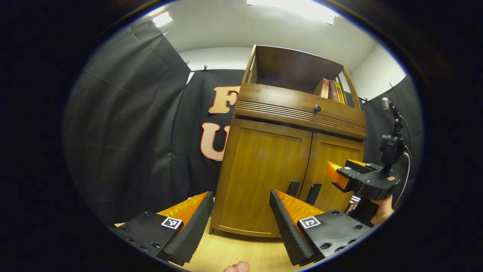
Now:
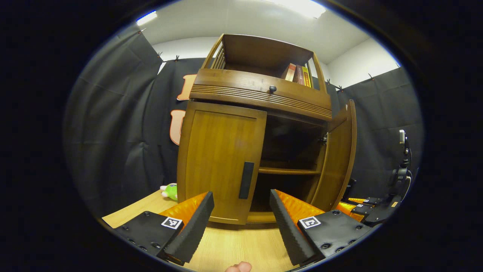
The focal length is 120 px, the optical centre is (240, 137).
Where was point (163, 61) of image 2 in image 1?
[191, 70]
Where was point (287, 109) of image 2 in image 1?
[330, 130]
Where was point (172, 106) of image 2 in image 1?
[203, 118]
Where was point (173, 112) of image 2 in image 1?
[204, 125]
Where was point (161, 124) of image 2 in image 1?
[191, 136]
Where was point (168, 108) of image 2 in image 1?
[199, 121]
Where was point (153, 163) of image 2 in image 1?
[180, 173]
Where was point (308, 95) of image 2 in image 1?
[346, 114]
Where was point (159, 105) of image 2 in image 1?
[189, 116]
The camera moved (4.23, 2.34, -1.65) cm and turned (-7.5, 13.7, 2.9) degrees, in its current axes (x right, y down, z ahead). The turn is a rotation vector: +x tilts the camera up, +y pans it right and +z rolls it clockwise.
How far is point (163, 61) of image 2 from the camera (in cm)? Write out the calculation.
Same point in image 1: (191, 70)
Lens distortion: too large to triangulate
Depth ≈ 103.3 cm
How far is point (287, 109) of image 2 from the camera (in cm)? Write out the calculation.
Same point in image 1: (330, 130)
Lens distortion: too large to triangulate
Depth ≈ 39.1 cm
